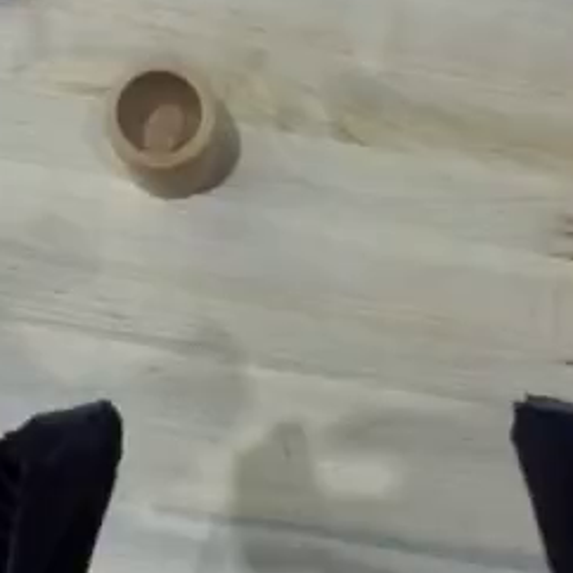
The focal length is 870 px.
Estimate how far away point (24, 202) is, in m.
0.489
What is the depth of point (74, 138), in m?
0.493
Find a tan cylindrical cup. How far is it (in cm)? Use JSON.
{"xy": [171, 129], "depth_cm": 46.9}
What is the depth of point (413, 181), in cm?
49.9
